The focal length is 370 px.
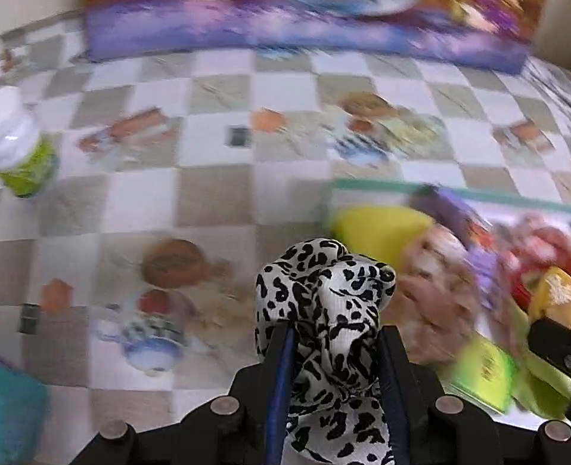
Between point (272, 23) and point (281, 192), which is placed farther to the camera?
point (272, 23)

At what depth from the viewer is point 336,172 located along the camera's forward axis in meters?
0.316

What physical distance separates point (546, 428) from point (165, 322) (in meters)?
0.241

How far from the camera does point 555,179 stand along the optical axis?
338 mm

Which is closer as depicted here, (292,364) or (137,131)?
(292,364)

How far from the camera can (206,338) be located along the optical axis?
0.803 ft

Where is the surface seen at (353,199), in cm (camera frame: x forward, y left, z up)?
(28.9, -5.4, 2.6)

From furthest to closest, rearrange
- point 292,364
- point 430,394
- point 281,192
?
point 281,192 → point 292,364 → point 430,394

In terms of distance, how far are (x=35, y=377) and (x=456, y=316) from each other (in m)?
0.306

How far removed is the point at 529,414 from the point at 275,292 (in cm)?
24.8

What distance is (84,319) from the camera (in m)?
0.244

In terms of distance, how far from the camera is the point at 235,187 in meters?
0.304

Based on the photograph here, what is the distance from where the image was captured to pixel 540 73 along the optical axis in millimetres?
446

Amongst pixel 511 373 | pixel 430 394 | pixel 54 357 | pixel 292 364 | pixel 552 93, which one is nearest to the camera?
pixel 430 394

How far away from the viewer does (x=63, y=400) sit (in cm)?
21.4

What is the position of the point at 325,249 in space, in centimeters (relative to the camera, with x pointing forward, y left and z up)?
(14.5, -1.6, -0.7)

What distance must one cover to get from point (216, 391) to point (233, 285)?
77 millimetres

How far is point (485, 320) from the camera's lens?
25.4cm

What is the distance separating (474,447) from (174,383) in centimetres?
21.6

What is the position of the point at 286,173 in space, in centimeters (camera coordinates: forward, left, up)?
(31.2, 0.0, 5.1)

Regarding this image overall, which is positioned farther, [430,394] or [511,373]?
[511,373]

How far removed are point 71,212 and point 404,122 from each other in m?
0.332

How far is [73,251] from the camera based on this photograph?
26.9 cm
